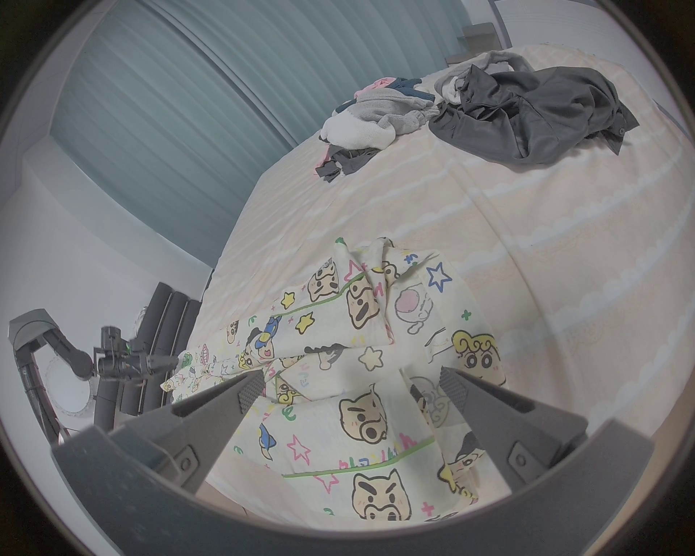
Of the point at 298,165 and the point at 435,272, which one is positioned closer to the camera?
the point at 435,272

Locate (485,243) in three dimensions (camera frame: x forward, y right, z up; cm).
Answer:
(14.9, 12.9, 3.2)

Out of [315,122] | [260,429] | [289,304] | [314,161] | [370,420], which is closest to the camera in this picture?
[370,420]

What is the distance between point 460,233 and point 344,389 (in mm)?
186

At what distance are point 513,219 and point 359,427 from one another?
227 mm

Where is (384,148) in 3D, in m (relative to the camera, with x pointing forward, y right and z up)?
(0.355, 0.082, 0.282)

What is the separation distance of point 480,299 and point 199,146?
5.952ft

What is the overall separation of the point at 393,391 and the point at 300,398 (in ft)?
0.36

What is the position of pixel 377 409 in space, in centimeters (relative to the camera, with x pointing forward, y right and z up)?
(11.9, 2.2, -9.6)

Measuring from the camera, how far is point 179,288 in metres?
1.50

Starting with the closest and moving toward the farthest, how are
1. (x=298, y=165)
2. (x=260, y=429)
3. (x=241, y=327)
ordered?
(x=260, y=429)
(x=241, y=327)
(x=298, y=165)

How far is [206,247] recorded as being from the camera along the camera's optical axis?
1.73 metres

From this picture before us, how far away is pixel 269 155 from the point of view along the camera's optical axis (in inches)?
47.61

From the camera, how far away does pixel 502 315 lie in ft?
0.38

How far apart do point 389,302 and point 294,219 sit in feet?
1.01

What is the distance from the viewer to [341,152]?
36.8cm

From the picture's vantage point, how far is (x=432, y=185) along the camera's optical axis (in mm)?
223

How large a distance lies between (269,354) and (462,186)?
30.0cm

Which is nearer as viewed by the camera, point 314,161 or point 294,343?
point 294,343

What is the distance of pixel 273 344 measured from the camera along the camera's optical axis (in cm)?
18.6

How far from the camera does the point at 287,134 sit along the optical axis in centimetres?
109.7

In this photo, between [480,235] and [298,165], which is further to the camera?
[298,165]

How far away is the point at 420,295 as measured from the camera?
16.2 cm
